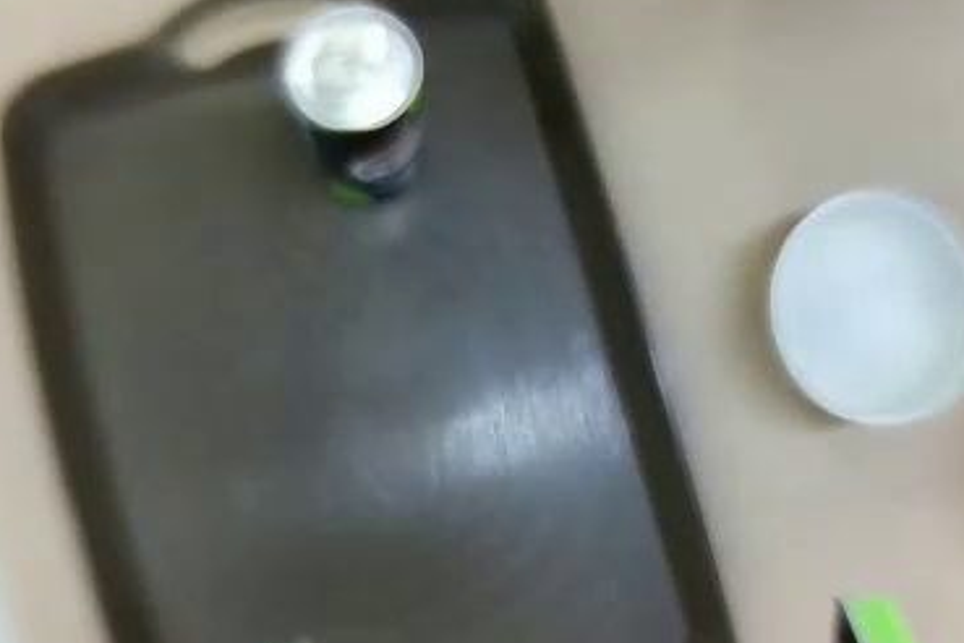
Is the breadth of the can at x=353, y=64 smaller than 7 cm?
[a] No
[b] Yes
[b] Yes

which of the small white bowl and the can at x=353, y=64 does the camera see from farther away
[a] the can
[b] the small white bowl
[b] the small white bowl

